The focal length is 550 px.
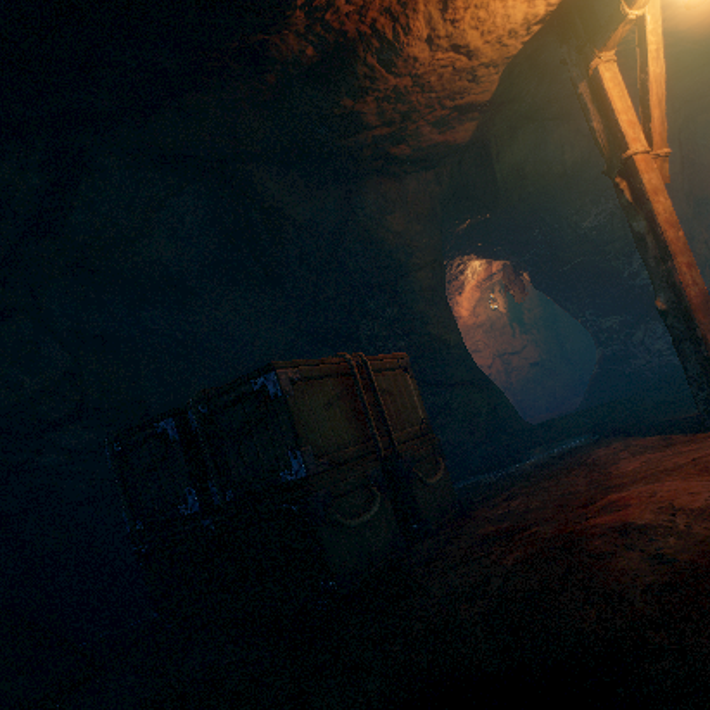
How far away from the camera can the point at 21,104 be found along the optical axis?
18.7ft

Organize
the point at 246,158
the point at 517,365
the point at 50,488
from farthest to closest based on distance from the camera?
the point at 517,365
the point at 246,158
the point at 50,488

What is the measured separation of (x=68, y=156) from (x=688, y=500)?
694cm

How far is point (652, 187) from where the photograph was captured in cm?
554

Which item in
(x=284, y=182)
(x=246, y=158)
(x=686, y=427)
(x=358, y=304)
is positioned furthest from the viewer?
(x=358, y=304)

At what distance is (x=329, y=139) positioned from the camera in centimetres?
746

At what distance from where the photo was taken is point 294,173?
8.51 meters

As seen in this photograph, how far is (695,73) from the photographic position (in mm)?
9134

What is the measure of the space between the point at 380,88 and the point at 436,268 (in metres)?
3.54

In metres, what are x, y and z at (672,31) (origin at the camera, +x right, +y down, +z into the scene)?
(4.18, -4.21, 7.30)

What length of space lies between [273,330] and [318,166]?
2.61m

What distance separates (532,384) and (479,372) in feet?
35.8

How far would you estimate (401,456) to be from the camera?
4.76 meters

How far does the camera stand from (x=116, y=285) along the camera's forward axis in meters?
7.81

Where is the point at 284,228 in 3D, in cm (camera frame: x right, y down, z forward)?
(-103, -186, 850)

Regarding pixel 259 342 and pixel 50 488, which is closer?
pixel 50 488

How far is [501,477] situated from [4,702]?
212 inches

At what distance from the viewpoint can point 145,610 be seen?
5953mm

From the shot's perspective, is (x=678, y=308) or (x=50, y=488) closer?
(x=678, y=308)

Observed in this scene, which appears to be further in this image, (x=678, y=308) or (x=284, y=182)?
(x=284, y=182)

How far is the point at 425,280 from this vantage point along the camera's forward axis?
9.28 meters

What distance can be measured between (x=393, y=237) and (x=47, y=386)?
213 inches

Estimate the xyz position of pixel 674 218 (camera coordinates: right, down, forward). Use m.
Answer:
(3.23, -1.36, 5.49)
